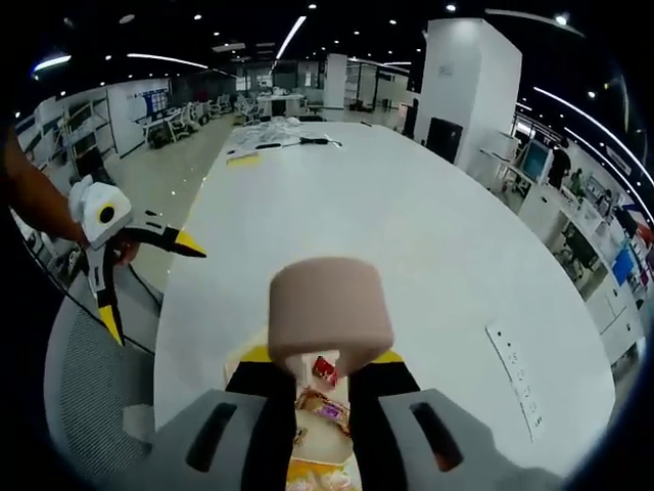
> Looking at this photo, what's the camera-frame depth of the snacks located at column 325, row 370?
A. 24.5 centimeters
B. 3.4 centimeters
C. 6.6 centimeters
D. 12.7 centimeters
A
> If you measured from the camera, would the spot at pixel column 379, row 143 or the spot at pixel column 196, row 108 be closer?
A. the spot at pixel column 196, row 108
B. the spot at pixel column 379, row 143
B
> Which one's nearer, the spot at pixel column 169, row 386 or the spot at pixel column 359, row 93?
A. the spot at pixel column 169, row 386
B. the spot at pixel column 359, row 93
A
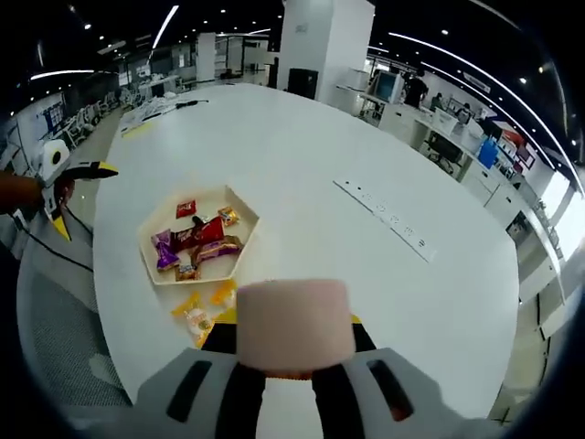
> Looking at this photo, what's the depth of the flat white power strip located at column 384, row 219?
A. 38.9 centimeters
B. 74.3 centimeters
A
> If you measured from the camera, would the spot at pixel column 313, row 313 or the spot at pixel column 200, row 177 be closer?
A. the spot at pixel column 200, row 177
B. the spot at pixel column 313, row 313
B
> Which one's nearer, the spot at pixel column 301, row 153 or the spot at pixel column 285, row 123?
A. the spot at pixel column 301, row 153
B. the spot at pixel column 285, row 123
A
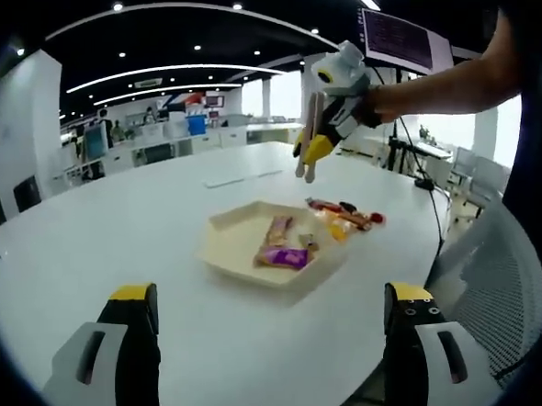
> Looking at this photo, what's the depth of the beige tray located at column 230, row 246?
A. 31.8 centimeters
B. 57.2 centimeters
A
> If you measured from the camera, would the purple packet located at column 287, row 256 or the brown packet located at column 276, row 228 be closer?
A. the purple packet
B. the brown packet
A
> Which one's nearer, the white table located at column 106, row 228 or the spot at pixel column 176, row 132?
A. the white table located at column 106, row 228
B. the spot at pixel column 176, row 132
A
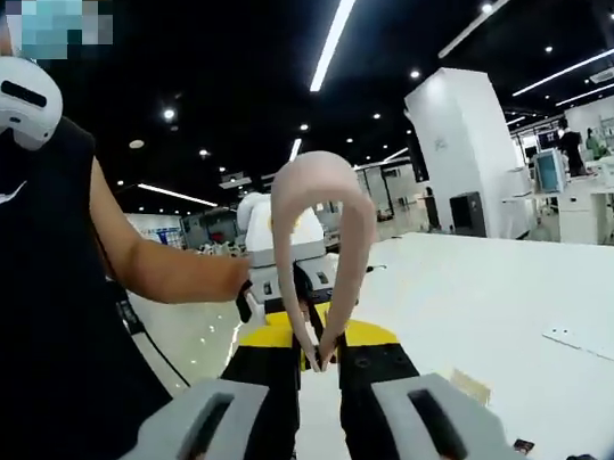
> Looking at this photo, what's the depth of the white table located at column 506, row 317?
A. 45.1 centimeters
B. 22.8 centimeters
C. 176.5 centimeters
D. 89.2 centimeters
A
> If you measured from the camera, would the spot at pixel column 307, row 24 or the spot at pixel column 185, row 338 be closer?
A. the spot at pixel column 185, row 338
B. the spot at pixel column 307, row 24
B
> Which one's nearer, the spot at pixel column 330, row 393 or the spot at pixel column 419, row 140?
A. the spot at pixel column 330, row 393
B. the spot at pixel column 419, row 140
A
